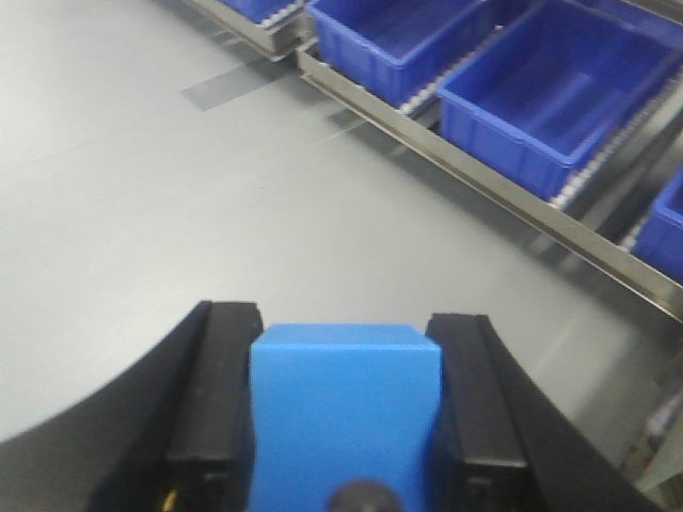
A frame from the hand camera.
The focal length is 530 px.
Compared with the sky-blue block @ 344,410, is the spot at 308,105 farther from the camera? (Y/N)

Y

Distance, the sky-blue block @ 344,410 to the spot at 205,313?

About 3.7 cm apart.

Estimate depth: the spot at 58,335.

Approximately 128.1 cm.

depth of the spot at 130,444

I'd say 7.3 cm.

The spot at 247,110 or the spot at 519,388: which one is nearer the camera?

the spot at 519,388

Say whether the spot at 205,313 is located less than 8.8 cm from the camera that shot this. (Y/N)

N

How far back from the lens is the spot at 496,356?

Approximately 10.8 cm.

